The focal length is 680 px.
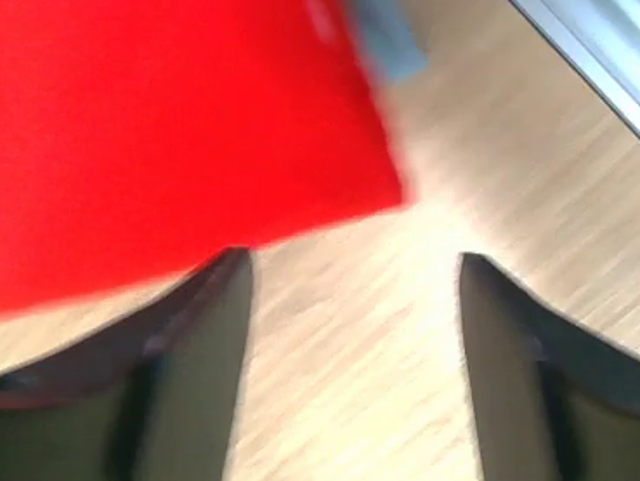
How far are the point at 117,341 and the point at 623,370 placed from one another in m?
0.066

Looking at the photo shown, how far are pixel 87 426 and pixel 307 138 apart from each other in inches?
7.67

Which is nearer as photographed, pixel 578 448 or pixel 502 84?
pixel 578 448

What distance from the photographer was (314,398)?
1.290ft

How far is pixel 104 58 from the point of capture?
0.807ft

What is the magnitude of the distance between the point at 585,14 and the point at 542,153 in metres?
0.069

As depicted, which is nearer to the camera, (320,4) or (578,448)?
(578,448)

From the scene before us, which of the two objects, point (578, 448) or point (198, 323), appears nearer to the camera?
point (578, 448)

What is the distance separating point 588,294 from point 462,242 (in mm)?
69

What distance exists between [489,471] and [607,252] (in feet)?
0.823

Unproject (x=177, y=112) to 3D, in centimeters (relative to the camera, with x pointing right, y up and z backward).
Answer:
(-5.2, 4.7, -24.9)

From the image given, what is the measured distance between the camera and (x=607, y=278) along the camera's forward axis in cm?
33.6

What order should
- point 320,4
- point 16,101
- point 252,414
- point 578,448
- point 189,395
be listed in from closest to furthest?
1. point 578,448
2. point 189,395
3. point 320,4
4. point 16,101
5. point 252,414

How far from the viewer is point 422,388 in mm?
375

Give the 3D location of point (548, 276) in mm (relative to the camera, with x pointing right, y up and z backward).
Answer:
(117, -18, -343)

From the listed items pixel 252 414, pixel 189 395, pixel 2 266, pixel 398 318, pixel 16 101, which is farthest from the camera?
pixel 252 414

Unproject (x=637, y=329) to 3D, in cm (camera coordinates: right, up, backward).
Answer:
(16.2, -4.5, -33.9)

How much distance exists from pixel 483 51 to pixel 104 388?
0.946ft

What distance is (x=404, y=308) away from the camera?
1.201ft

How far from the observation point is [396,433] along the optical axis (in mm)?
385

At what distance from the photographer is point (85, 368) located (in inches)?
3.32

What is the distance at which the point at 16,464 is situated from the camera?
0.054 meters

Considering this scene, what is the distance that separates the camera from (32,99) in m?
0.256
